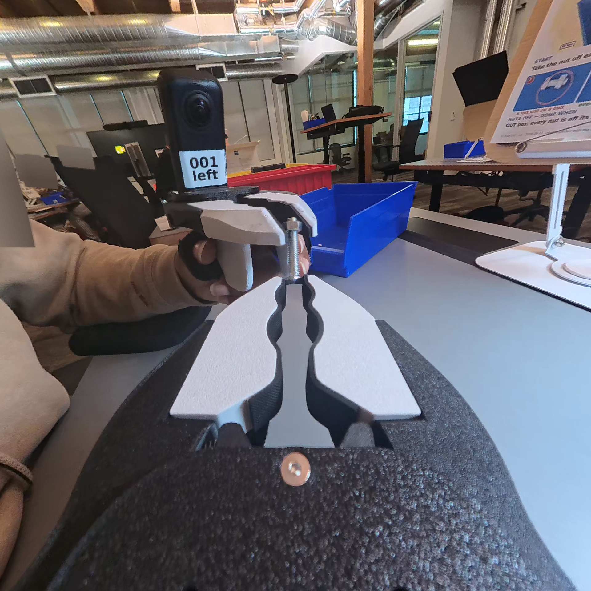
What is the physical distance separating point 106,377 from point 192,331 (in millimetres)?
102

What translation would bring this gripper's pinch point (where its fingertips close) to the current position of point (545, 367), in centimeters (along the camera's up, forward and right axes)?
(-7.2, 7.4, 22.0)

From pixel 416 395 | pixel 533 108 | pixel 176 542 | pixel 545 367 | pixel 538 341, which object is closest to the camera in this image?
pixel 176 542

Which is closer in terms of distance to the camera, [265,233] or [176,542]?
[176,542]

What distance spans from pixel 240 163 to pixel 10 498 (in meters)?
1.53

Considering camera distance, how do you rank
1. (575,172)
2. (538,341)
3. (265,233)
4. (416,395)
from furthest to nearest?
(575,172) > (538,341) > (265,233) > (416,395)

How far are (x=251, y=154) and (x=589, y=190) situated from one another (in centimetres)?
190.1

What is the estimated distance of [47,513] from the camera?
6.74 inches

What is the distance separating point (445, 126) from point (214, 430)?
596.7 centimetres

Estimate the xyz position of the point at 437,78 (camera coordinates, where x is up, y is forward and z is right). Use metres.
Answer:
(3.620, 4.133, 2.373)

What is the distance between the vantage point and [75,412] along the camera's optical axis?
9.62 inches

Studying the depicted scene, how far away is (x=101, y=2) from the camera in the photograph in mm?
3603

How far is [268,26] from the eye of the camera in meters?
4.34

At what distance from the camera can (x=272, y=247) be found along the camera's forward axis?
0.19m

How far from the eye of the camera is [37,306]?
0.973 feet

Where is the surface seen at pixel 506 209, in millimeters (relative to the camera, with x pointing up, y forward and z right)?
(937, 2711, 2304)

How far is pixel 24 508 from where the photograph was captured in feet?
0.58

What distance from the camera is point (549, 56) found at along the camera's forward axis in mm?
289

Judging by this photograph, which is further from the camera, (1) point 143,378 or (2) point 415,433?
(1) point 143,378

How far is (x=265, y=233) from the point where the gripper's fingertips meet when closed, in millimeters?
35

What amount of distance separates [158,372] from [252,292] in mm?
50

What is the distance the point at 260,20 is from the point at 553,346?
6.48m

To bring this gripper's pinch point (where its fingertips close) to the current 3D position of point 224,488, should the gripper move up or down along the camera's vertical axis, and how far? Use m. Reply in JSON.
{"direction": "down", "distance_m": 0.045}

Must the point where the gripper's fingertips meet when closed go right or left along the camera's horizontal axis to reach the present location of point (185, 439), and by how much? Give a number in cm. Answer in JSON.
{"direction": "left", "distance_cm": 2.6}

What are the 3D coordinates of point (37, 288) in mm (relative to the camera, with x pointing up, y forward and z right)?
(8, 285, -297)

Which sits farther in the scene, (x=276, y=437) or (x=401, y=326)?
(x=401, y=326)

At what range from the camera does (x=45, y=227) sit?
12.48 inches
